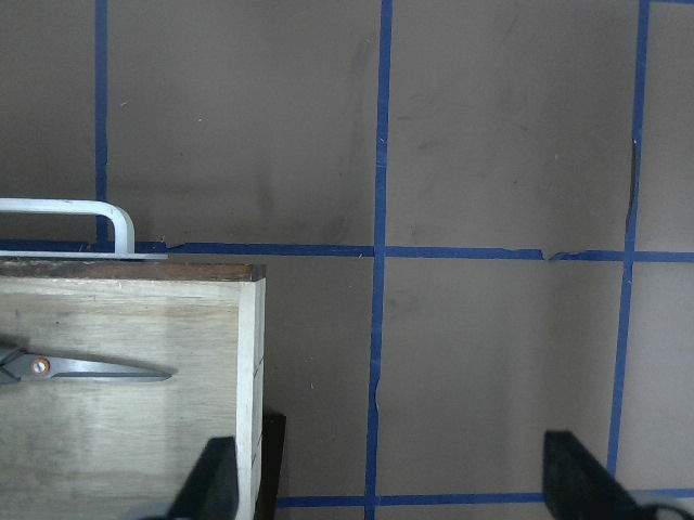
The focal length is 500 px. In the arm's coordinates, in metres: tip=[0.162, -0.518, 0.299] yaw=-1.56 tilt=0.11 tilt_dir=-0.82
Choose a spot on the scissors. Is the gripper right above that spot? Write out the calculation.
Scissors: at (20, 365)
Spot straight below the gripper: (339, 314)
Offset right in the picture ≈ -0.212 m
Offset up in the picture ≈ -0.009 m
Picture right, in the arm's axes = (cos(yaw), sin(yaw)) = (cos(-1.56), sin(-1.56)) = (0.011, -1.000)
Picture up, in the arm's axes = (-sin(yaw), cos(yaw)) = (1.000, 0.011)
Move = offset right × picture right + offset up × picture up = -0.212 × (0.011, -1.000) + (-0.009) × (1.000, 0.011) = (-0.011, 0.212) m
Target = tip + move = (0.162, -0.518) + (-0.011, 0.212) = (0.151, -0.306) m
Length of the move = √((-0.011)² + 0.212²) = 0.212 m
Lined up (within 0.02 m)? 0.212 ≥ 0.02, so no
